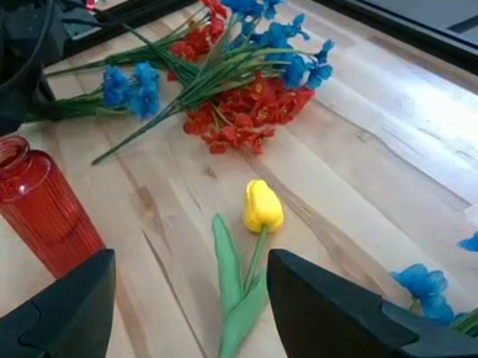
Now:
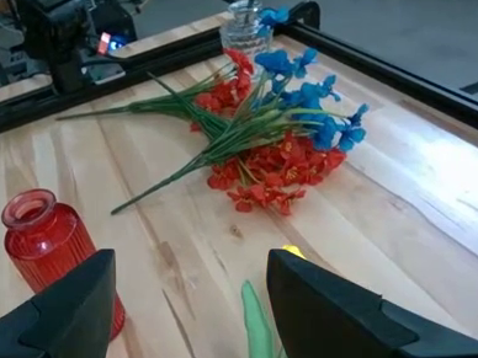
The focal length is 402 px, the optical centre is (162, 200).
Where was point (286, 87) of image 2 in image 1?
[256, 29]
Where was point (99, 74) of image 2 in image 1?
[75, 29]
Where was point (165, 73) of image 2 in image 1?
[141, 24]
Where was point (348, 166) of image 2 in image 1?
[316, 103]
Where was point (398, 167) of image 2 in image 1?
[364, 101]
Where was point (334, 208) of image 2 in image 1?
[302, 144]
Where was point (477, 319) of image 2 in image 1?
[427, 234]
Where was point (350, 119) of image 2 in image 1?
[316, 57]
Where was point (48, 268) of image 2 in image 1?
[27, 208]
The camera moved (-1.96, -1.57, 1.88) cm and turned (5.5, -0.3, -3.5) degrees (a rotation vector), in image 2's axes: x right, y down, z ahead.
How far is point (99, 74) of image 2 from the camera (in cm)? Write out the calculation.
In image 1: (75, 29)
Lens distortion: small
Without the rotation = (75, 29) rotated by (-5.5, 0.3, 3.5) degrees = (89, 68)
Shift in x = 89 - 99 = -10 px
Pixels from centre = 89 - 162 = -73 px
Depth = (focal length * move right - pixels from centre * move ahead) / shift = (402 * (-1.96) - (-73) * 1.88) / (-10) = (-787.92 - (-137.24)) / (-10) = -650.68 / (-10) = 65.1 cm
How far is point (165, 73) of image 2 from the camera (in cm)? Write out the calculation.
In image 1: (141, 24)
Lens distortion: small
Without the rotation = (141, 24) rotated by (-5.5, 0.3, 3.5) degrees = (153, 67)
Shift in x = 153 - 165 = -12 px
Pixels from centre = 153 - 162 = -9 px
Depth = (focal length * move right - pixels from centre * move ahead) / shift = (402 * (-1.96) - (-9) * 1.88) / (-12) = (-787.92 - (-16.92)) / (-12) = -771 / (-12) = 64.2 cm
